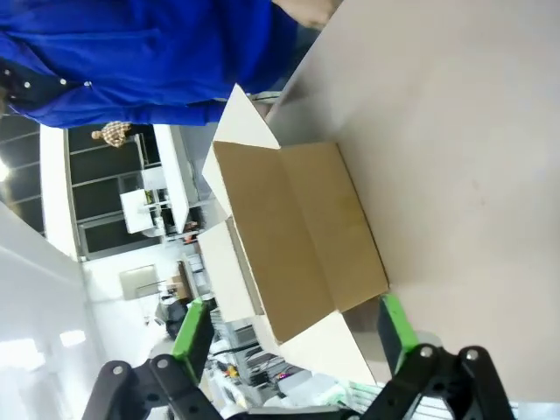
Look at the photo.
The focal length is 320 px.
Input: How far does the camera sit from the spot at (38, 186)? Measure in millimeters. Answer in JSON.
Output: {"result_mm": 4485}
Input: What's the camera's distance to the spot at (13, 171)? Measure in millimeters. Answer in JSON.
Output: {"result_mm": 4255}
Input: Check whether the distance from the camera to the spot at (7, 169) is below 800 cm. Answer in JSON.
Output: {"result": true}
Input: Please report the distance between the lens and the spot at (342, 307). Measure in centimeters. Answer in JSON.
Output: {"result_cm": 40.9}
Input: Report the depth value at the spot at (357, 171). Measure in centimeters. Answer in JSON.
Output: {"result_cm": 45.9}
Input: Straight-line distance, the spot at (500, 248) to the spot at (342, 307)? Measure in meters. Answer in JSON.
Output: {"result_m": 0.217}
